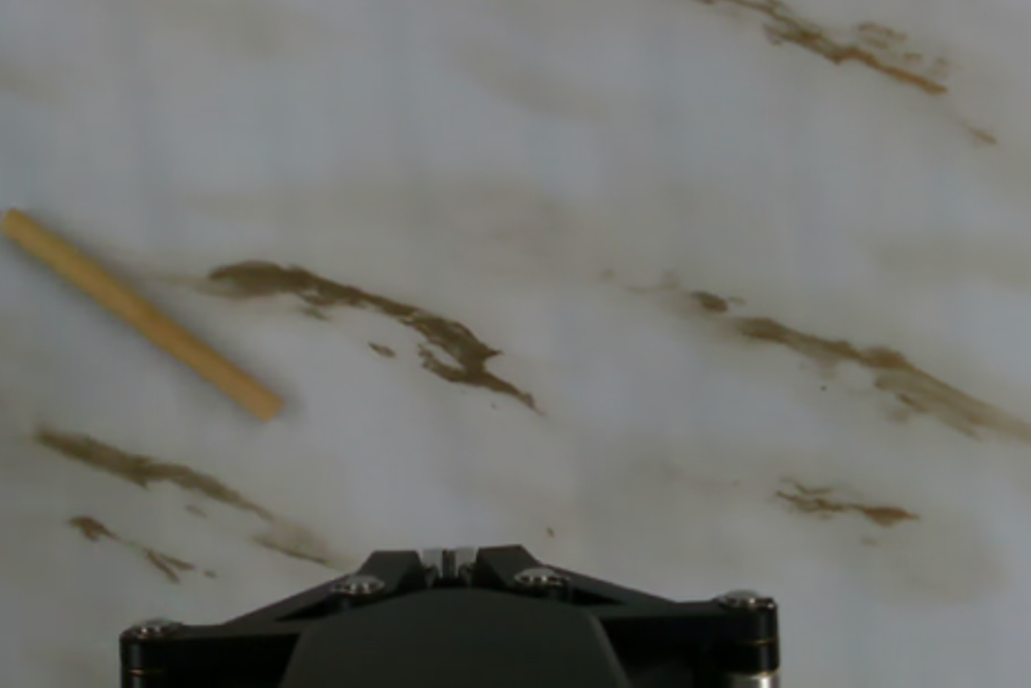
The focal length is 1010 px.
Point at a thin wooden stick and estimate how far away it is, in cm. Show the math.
Pixel: (79, 270)
Edge pixels: (2, 215), (276, 411)
Size in the image = sqrt((276 - 2)^2 + (411 - 215)^2) = 337 px
Actual size ≈ 10.2 cm
Distance = focal length * actual size / size in the image = 1010 * 10.2 / 337 = 30.6 cm
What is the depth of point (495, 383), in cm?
31.9
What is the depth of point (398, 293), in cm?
31.6
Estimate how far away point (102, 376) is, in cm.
31.8
